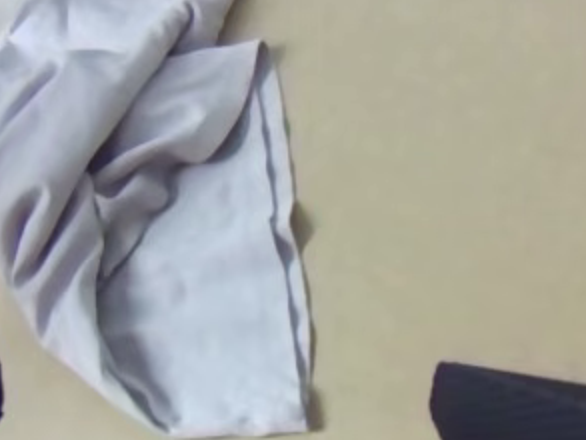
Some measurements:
Which of these two is further from the camera: the t-shirt @ (x=143, y=189), the point at (x=555, y=263)? Answer in a sentence.
The t-shirt @ (x=143, y=189) is farther.
Which one is deeper in the image, the point at (x=495, y=343) or the point at (x=139, y=265)? Tell me briefly.
the point at (x=139, y=265)
Does the camera see the point at (x=501, y=307) from a shorter distance than the point at (x=77, y=105)? Write 1 for yes and 0 for no.
1
Out of the point at (x=561, y=331) and the point at (x=469, y=217), which one is the farther away? Answer in a sentence.
The point at (x=469, y=217) is the more distant one.
